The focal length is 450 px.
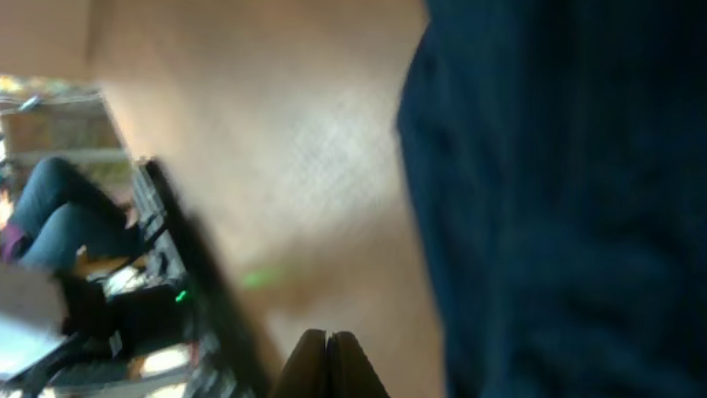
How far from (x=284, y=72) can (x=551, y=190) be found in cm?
21.7

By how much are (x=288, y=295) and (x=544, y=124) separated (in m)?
0.237

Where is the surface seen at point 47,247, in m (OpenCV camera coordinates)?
(-0.995, 0.159, 1.383)

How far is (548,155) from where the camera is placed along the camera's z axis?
0.157m

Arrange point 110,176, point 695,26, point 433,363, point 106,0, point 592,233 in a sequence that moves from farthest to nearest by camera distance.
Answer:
point 110,176 → point 106,0 → point 433,363 → point 592,233 → point 695,26

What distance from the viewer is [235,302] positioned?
40.3 cm

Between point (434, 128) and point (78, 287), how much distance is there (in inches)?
11.93

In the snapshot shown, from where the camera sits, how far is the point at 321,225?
303 mm

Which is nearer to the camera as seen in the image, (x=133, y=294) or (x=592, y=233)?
(x=592, y=233)

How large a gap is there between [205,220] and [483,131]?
12.98 inches

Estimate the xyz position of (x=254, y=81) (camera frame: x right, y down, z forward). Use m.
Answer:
(-0.079, -0.093, 0.347)

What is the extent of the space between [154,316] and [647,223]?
1.212ft

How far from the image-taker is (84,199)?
1.458m

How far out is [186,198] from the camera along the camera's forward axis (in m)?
0.463

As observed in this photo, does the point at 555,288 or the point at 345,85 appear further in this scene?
the point at 345,85

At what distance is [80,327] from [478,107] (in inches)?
12.49

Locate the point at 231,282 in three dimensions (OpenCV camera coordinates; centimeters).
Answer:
(-11.2, 7.6, 40.4)

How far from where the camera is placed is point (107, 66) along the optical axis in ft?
2.078

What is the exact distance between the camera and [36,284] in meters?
0.299

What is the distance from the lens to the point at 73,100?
2.060 meters

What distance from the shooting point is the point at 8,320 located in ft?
0.904

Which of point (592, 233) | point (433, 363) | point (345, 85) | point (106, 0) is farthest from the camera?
point (106, 0)

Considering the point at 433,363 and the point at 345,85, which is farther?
the point at 345,85
